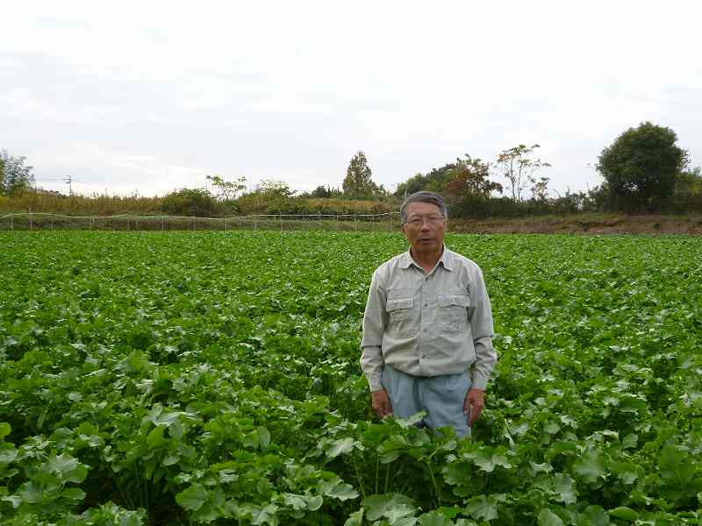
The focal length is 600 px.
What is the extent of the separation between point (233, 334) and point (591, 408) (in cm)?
408

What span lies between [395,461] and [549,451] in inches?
31.6

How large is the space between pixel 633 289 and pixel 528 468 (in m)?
8.22

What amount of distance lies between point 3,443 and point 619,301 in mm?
8407

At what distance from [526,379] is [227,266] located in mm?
10943

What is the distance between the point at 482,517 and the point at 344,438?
0.82 m

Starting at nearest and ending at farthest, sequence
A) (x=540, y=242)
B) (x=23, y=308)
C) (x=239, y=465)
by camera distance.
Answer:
(x=239, y=465) < (x=23, y=308) < (x=540, y=242)

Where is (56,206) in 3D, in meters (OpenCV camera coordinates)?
(-21.73, -4.18, 44.59)

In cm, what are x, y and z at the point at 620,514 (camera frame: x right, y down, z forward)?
(109, 102, 245)

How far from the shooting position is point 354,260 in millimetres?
16109

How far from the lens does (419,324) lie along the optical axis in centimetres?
320

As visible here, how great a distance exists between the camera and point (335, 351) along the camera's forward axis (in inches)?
234

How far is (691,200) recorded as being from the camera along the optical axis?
39750 millimetres

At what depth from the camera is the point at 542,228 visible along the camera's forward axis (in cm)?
4200

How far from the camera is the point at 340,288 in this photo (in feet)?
35.7

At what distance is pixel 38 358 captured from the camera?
4.76m

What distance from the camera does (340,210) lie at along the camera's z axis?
176 feet

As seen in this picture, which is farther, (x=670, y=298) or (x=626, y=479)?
(x=670, y=298)

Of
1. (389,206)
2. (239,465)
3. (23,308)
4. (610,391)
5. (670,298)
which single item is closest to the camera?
(239,465)

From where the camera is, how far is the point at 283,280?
38.6ft

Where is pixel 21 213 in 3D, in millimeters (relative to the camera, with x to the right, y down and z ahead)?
(-19892, -2993, 36469)

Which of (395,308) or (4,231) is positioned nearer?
(395,308)

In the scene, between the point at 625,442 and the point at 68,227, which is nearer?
the point at 625,442
